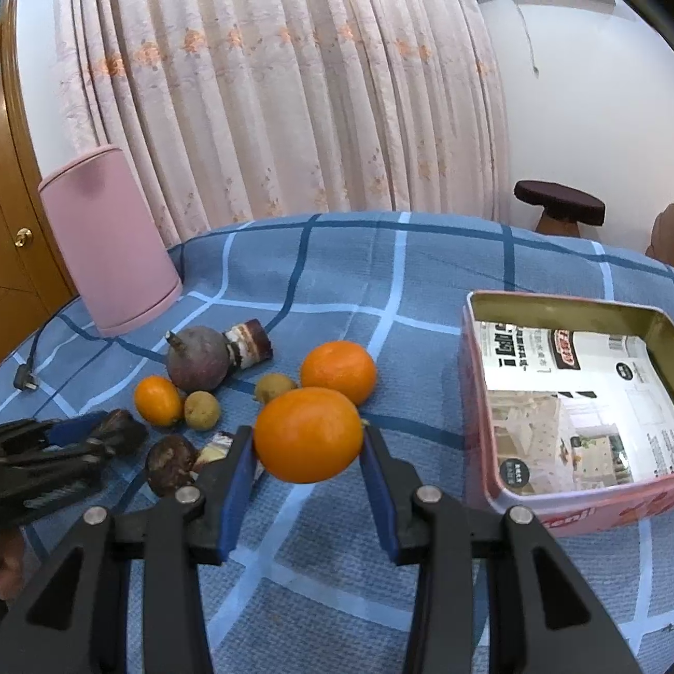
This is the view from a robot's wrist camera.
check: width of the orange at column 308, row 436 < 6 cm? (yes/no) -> yes
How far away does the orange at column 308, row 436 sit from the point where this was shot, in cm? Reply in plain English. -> From the viewpoint of this photo, the orange at column 308, row 436 is 10.3 cm away.
